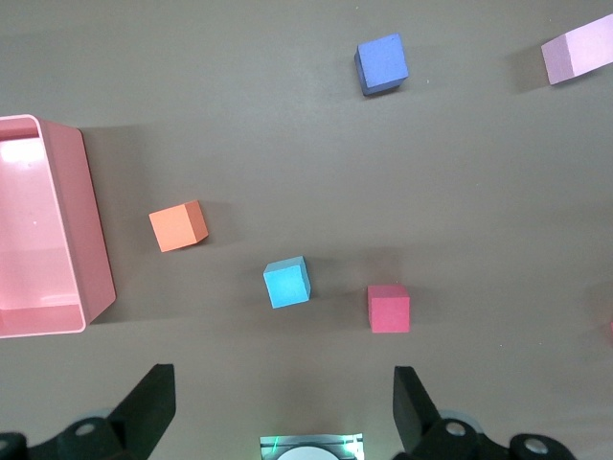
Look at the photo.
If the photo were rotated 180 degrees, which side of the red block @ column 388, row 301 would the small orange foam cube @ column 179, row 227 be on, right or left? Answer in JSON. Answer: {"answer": "right"}
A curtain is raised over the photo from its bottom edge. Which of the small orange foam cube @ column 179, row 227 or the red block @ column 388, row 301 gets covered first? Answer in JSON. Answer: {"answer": "the red block"}
